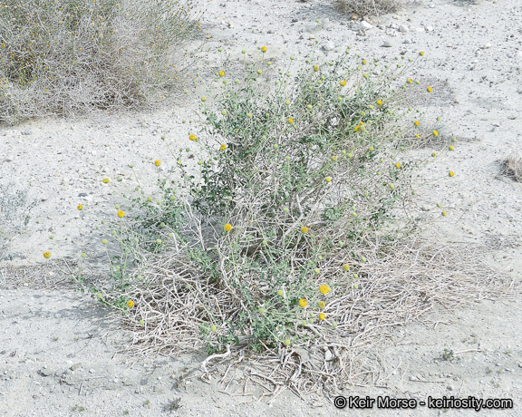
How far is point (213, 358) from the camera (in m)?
2.569
